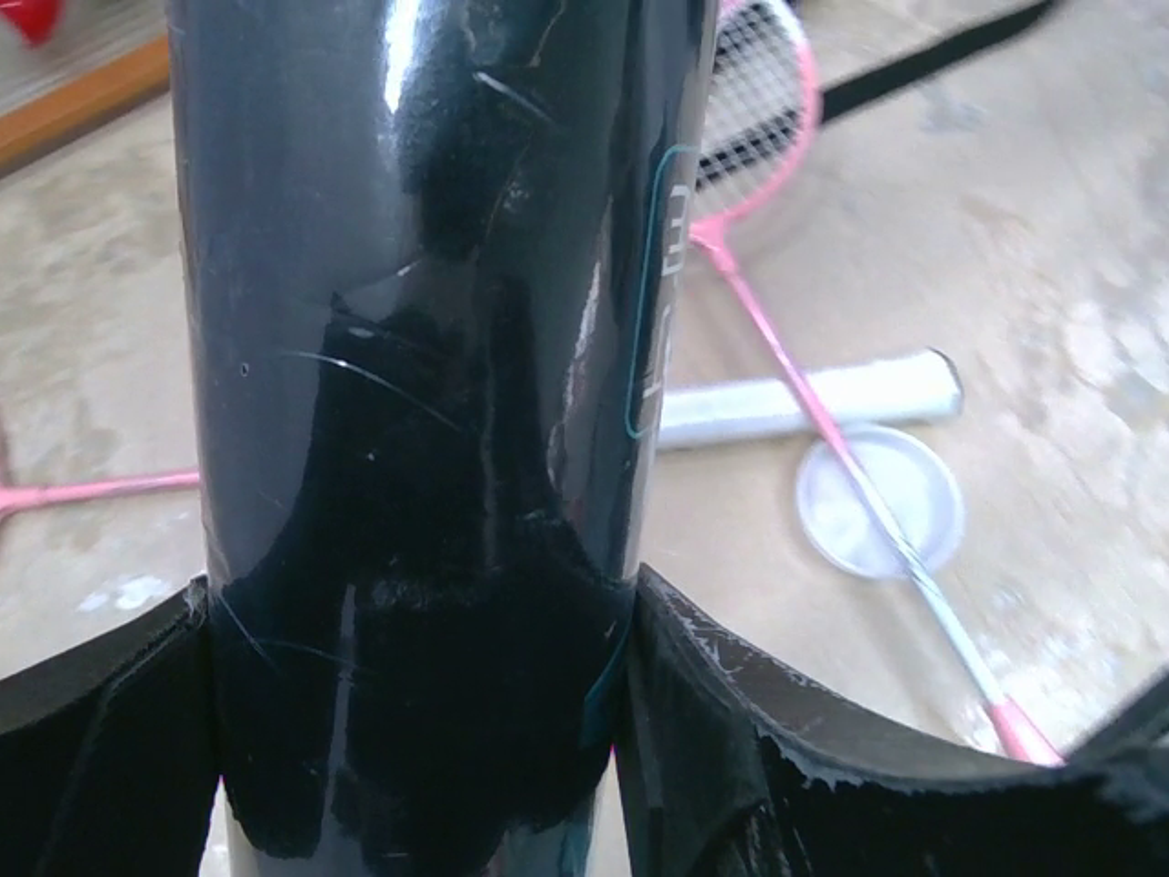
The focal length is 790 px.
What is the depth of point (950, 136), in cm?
40.2
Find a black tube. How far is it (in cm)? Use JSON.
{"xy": [439, 145], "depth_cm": 7.4}
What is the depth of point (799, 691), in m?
0.090
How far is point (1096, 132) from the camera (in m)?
0.399
